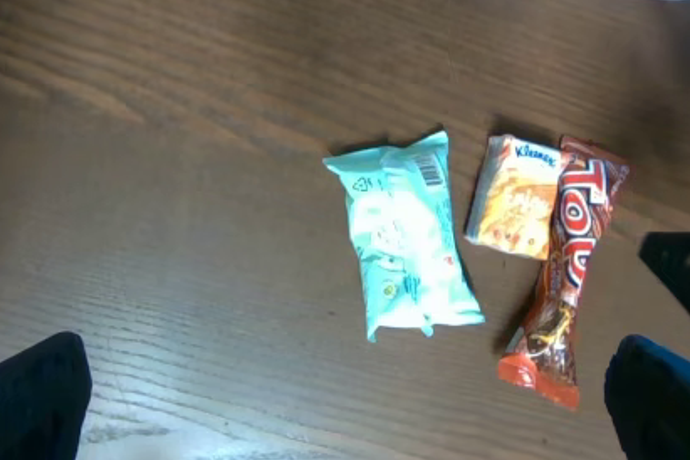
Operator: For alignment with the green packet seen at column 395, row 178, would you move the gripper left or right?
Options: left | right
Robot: right
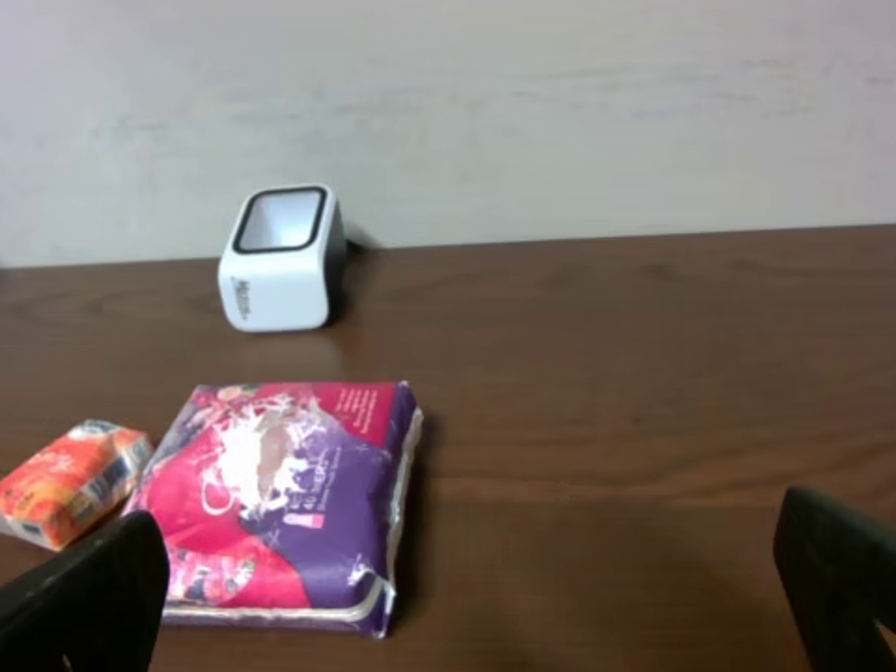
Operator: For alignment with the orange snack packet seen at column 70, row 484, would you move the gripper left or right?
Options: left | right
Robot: left
